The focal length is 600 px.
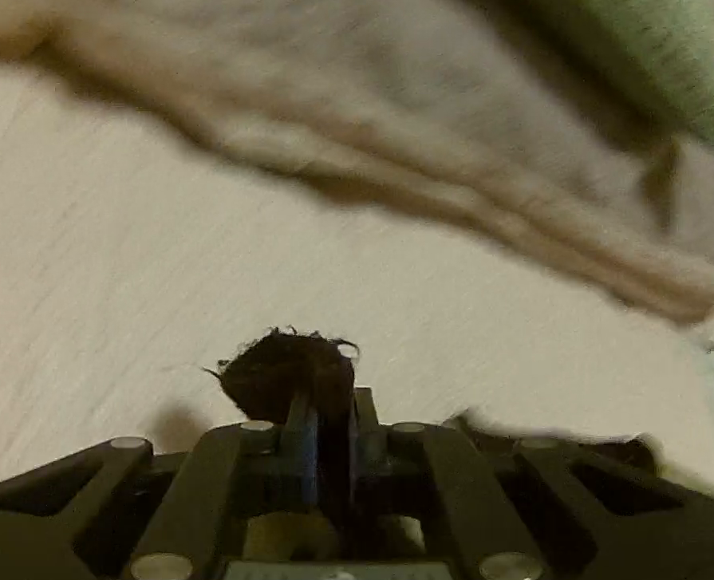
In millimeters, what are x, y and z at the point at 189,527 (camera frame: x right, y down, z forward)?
(-21, 31, 70)

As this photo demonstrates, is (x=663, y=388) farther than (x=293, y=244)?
Yes

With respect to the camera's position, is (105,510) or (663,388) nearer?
(105,510)

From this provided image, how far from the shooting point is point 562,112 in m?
0.40

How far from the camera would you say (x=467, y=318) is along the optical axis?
352 millimetres

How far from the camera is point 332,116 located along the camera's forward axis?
0.33 meters

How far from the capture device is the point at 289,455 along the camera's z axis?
9.9cm

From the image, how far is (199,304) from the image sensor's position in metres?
0.25

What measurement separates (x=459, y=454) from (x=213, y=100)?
270 millimetres

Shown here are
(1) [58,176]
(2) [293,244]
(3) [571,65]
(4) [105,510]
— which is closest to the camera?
(4) [105,510]

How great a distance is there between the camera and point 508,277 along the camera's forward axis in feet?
1.35

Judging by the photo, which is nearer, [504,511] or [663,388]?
[504,511]

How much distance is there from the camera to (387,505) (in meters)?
0.09

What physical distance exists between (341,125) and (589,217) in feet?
0.73

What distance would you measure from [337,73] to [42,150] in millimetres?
169

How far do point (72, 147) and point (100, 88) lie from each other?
5.5 cm

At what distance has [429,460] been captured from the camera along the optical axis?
0.297 ft

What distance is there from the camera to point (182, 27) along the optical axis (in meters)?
0.29

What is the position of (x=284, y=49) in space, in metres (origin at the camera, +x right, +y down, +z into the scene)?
(-0.040, -0.135, 0.313)

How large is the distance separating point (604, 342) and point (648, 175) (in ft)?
0.49

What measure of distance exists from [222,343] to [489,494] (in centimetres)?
17.9

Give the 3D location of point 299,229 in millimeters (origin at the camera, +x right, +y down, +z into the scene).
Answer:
(-31, -32, 316)

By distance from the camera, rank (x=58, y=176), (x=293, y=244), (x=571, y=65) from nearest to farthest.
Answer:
1. (x=58, y=176)
2. (x=293, y=244)
3. (x=571, y=65)
